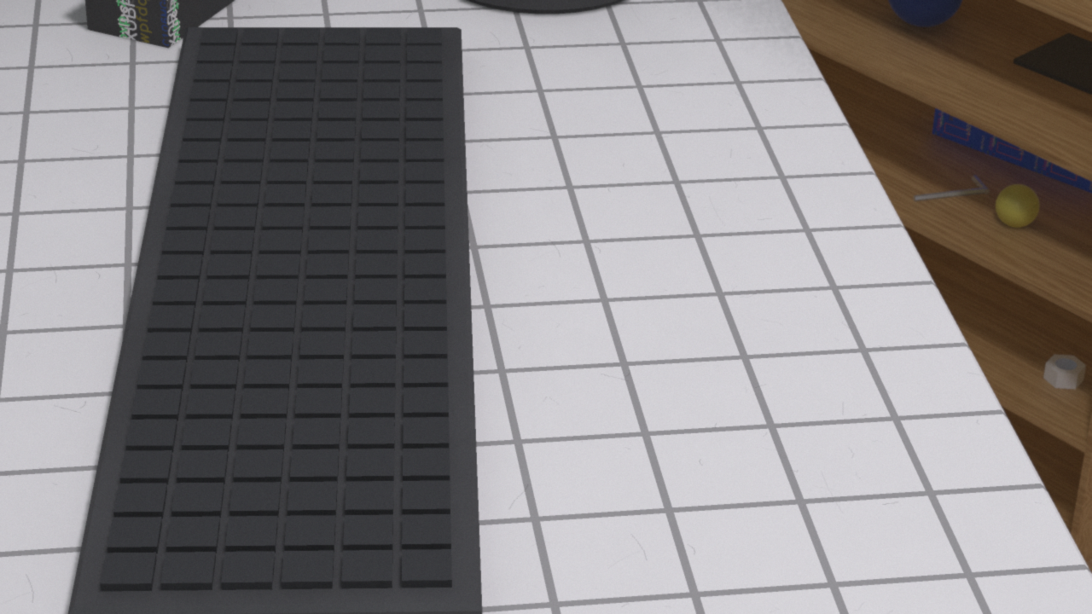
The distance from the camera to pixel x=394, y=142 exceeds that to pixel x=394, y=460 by 19.4 cm.
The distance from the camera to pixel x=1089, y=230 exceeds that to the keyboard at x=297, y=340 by 130.6 cm.
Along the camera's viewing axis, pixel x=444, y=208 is 96.0 cm out.
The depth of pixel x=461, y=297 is 90.1 cm.
